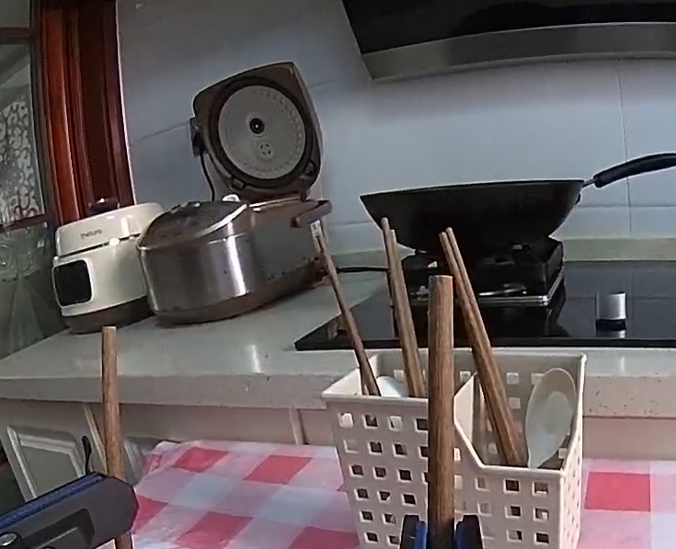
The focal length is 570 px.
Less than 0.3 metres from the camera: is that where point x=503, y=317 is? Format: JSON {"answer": false}
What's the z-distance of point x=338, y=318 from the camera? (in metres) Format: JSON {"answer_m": 0.738}
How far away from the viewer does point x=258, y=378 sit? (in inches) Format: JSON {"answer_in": 23.4}
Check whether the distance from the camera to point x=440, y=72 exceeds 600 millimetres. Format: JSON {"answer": true}
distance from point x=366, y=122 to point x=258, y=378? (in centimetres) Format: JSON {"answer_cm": 69.3}
